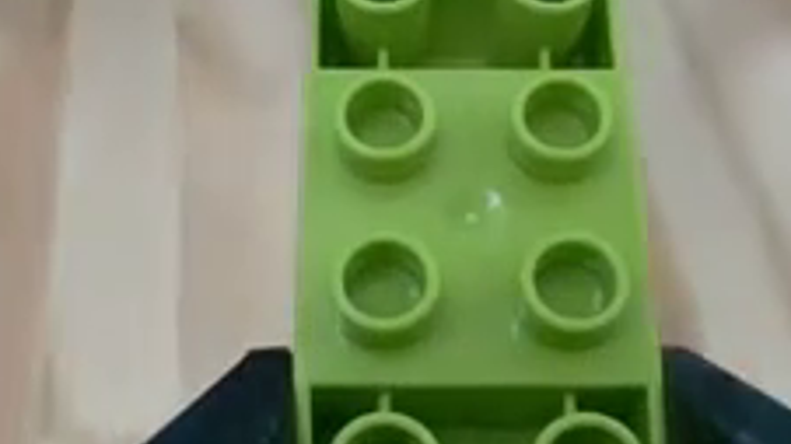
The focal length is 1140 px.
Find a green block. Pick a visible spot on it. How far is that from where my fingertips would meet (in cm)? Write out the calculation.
Where the fingertips would meet: at (480, 408), depth ~ 11.0 cm
Green block: at (481, 270), depth ~ 10.2 cm
Forward = object depth - fingertip depth = 10.2 - 11.0 = -0.8 cm
Right of the fingertips ~ -0.1 cm
Down from the fingertips ~ -1.4 cm
Distance = sqrt(forward**2 + right**2 + down**2) = sqrt((-0.8)**2 + (-0.1)**2 + (-1.4)**2) = 1.6 cm
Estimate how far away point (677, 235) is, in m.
0.42
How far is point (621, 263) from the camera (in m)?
0.10
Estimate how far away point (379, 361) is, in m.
0.10
